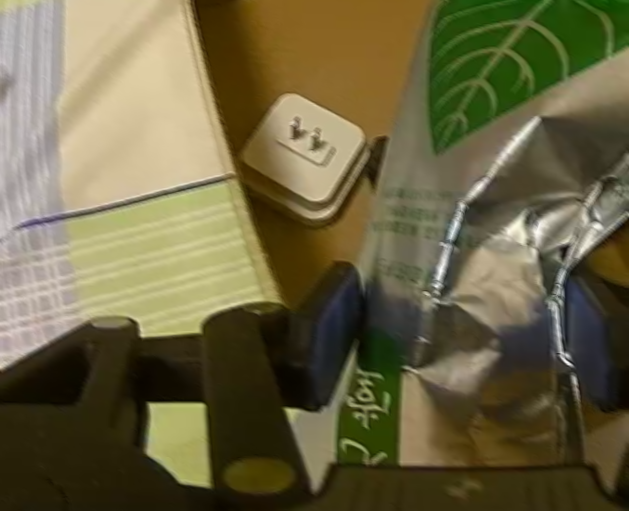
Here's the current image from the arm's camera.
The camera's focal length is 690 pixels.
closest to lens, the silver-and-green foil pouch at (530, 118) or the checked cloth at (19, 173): the silver-and-green foil pouch
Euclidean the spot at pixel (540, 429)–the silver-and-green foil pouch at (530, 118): 63 millimetres
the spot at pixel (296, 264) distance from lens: 391 millimetres
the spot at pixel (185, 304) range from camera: 386 millimetres
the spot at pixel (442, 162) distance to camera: 139 millimetres
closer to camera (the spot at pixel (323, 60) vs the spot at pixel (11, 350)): the spot at pixel (11, 350)
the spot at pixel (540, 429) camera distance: 129 millimetres
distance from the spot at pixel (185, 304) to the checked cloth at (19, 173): 134 millimetres
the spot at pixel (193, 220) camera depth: 403 millimetres
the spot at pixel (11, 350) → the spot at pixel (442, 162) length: 316 millimetres
